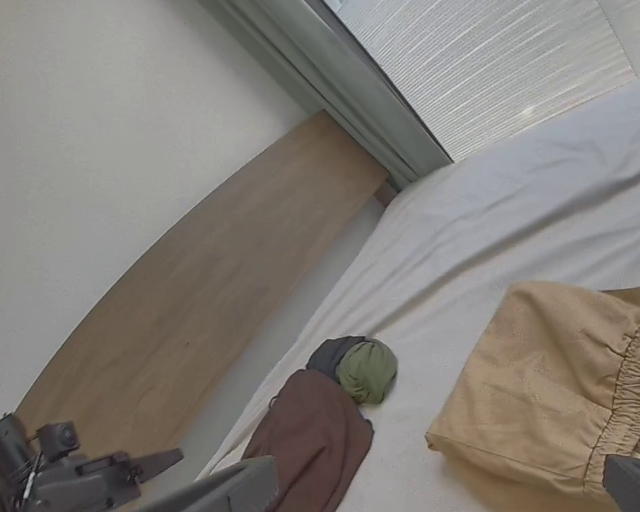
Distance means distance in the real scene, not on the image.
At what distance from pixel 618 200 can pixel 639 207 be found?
0.05 meters

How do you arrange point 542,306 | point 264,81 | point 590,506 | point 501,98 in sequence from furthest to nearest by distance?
1. point 264,81
2. point 501,98
3. point 542,306
4. point 590,506

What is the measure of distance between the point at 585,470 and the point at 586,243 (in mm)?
334

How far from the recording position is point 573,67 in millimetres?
824

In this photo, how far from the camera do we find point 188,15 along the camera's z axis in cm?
133.9

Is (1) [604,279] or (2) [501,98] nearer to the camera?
(1) [604,279]

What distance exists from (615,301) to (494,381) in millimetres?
145

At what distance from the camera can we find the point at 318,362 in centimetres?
67.0

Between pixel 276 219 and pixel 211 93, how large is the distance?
22.01 inches

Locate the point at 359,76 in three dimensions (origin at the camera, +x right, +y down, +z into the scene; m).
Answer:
(0.112, -0.643, 1.212)

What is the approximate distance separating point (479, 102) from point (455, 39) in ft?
0.76

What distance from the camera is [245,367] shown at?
1.06 metres

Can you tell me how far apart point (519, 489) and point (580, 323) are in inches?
6.25

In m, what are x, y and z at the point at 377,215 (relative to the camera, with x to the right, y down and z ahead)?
(0.233, -0.171, 1.464)

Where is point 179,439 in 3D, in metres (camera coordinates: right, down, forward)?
(-0.400, 0.468, 0.885)

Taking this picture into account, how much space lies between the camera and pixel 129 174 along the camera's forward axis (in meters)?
1.09

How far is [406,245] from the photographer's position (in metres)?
0.93

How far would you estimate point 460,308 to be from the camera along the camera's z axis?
520 millimetres

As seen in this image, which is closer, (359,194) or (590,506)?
(590,506)

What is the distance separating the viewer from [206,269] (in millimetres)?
1067

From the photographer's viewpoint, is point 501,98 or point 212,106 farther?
point 212,106

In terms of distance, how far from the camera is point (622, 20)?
647 millimetres

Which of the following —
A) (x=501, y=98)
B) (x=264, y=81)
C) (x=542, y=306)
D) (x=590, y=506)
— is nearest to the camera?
(x=590, y=506)
